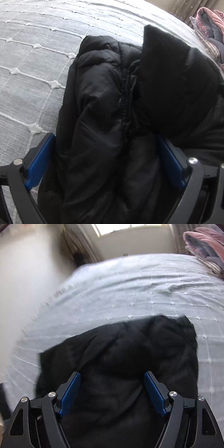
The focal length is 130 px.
Question: Give me the depth of the point at (30,142). (in centimetres) Roughly is fine.
Answer: about 13 centimeters

Question: please estimate depth for the bed at (9,62)
(in centimetres) Roughly is fine.
Answer: about 16 centimeters

Question: Find the depth of the point at (46,56). (in centimetres) Roughly is fine.
Answer: about 20 centimeters

Question: How much further from the lens than the point at (18,75) is the point at (205,40)? (in centimetres) Roughly is fine.
Answer: about 62 centimeters

Question: How far from the camera would you say the point at (26,167) is? (in centimetres) Roughly is fine.
Answer: about 6 centimeters

Question: From where this photo was taken, how far away is the point at (29,64)? (in centimetres) Roughly is fine.
Answer: about 18 centimeters

Question: What depth does the camera see the point at (1,121) at? (in centimetres) Roughly is fine.
Answer: about 12 centimeters

